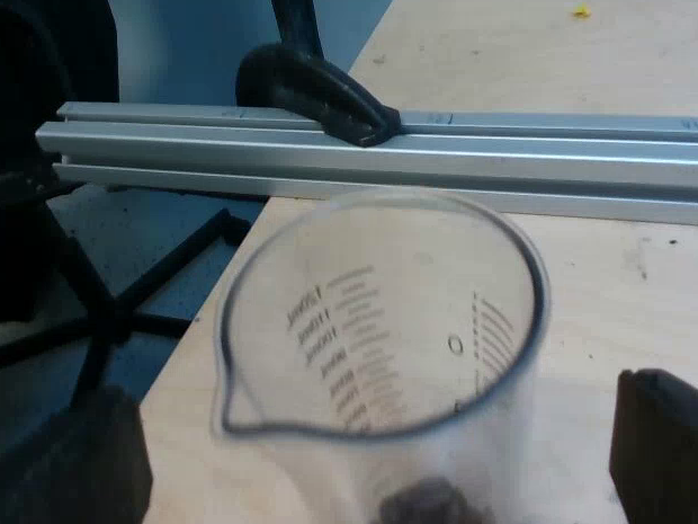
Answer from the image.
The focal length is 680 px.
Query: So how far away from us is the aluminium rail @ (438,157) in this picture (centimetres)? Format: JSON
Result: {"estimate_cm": 27.4}
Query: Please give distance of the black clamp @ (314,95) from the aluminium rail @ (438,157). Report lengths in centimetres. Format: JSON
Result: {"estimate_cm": 6.1}
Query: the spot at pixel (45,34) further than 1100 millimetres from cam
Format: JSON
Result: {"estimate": false}
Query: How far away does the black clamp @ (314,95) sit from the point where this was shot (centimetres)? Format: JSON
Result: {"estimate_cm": 29.2}
